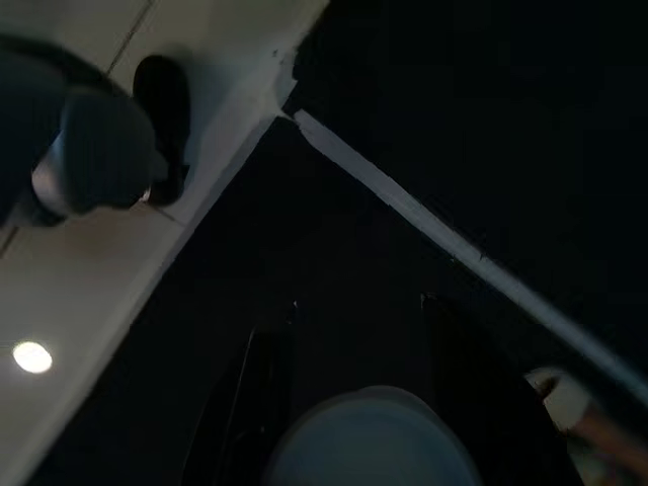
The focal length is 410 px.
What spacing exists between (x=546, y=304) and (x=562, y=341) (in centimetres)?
5.7

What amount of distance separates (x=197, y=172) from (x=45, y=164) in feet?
1.14

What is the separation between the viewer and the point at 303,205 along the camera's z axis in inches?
21.87

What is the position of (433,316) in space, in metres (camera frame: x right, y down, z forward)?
(0.028, 0.020, 0.104)

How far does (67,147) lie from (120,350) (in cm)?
45.6

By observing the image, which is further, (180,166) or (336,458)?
(180,166)

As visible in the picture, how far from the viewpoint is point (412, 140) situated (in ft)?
1.69

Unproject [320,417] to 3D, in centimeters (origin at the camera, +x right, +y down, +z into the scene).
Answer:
(-0.1, 3.1, 7.1)

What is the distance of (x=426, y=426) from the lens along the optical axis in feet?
0.23

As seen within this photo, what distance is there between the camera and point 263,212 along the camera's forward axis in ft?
1.85

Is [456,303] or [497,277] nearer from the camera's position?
[456,303]

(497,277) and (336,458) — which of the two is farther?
(497,277)

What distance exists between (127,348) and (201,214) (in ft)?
0.76

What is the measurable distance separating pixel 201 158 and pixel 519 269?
1.482 ft

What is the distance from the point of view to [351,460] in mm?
67

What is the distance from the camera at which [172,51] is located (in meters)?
0.55

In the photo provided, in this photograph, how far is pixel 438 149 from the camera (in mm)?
515

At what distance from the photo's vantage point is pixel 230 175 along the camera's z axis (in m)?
0.57

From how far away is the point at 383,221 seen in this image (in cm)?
54.6

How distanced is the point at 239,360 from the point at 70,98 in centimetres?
21.8

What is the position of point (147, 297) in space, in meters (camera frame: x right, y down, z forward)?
(-0.256, 0.085, 0.593)

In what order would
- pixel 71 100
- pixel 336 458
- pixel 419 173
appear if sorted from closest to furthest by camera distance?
pixel 336 458 → pixel 71 100 → pixel 419 173

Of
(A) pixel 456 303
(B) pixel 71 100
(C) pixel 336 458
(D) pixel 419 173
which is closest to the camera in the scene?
(C) pixel 336 458
